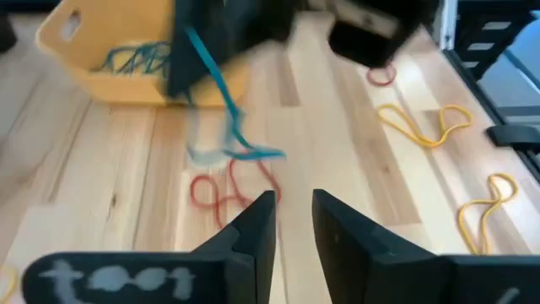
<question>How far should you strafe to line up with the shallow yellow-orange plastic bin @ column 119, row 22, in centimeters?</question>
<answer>21.0 centimeters to the left</answer>
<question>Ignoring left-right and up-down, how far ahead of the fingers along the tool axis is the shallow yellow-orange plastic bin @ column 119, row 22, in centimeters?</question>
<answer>~29.2 centimeters</answer>
